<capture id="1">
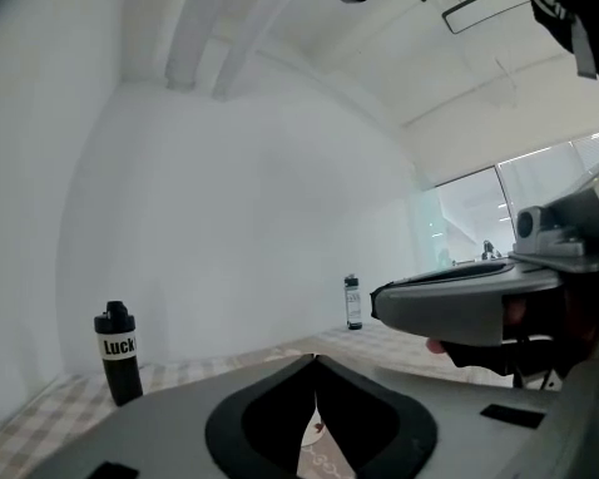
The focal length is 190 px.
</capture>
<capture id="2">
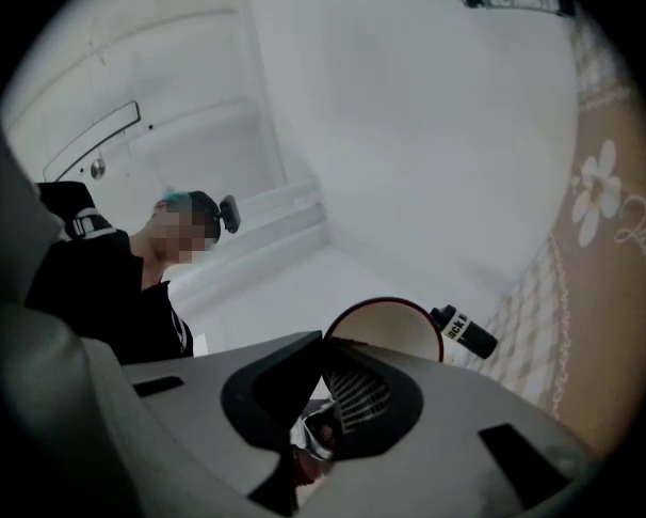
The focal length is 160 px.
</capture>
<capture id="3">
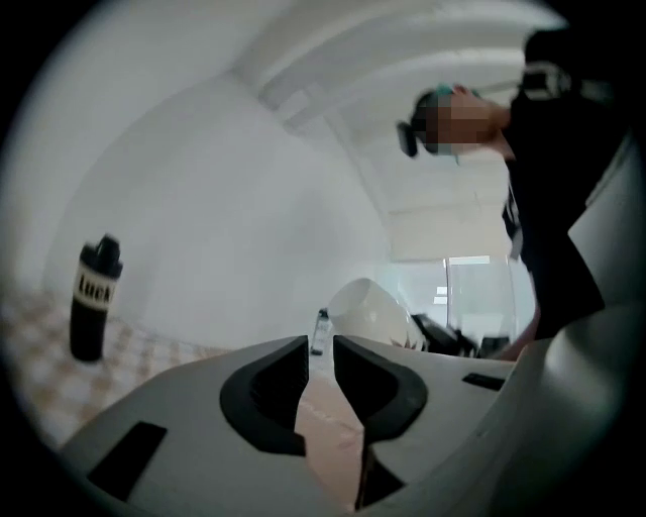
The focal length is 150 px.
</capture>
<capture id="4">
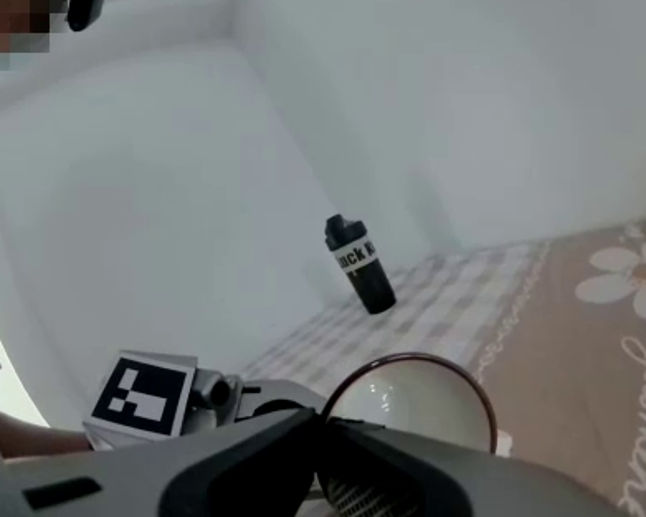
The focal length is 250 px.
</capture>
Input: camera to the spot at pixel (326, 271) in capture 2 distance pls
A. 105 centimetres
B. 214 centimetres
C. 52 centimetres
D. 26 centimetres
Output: A.
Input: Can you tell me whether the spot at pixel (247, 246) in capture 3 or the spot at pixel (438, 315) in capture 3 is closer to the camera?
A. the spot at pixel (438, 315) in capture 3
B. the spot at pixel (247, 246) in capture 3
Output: B.
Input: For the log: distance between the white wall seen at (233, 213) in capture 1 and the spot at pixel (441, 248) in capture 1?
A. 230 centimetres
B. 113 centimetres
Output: A.
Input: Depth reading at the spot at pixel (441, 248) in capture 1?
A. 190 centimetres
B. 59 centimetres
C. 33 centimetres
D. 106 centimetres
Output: A.
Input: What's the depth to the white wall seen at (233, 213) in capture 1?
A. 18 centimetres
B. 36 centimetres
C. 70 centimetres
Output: C.
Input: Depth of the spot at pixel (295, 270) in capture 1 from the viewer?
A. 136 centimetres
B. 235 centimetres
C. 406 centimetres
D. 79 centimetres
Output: D.
